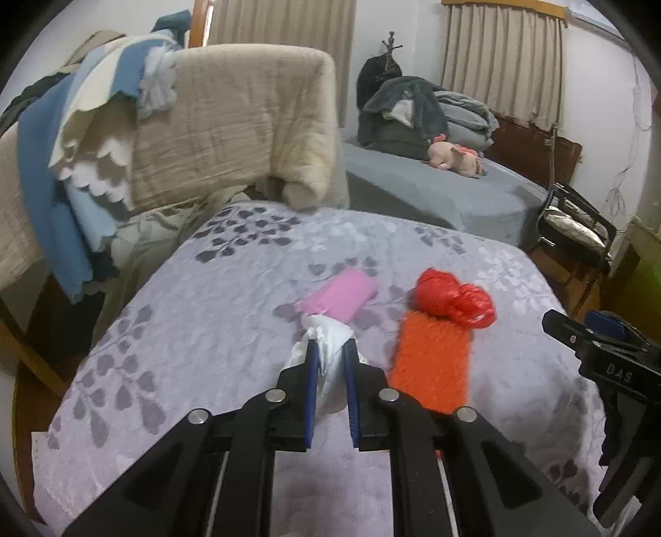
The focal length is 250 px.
the spot at pixel (505, 144) camera range: 1.754m
farther of the spot at pixel (437, 100) and the spot at pixel (137, 165): the spot at pixel (437, 100)
true distance the spot at pixel (134, 252) to the spot at pixel (137, 165): 1.133m
distance from camera to the spot at pixel (395, 98): 1.096m
the spot at pixel (135, 165) range from camera: 0.279m
the spot at pixel (505, 144) to the spot at pixel (135, 165) straight line: 2.754m
camera-nearest of the spot at pixel (365, 413) and the spot at pixel (134, 252): the spot at pixel (365, 413)
line length the spot at pixel (365, 413) to the spot at pixel (395, 98): 1.507m
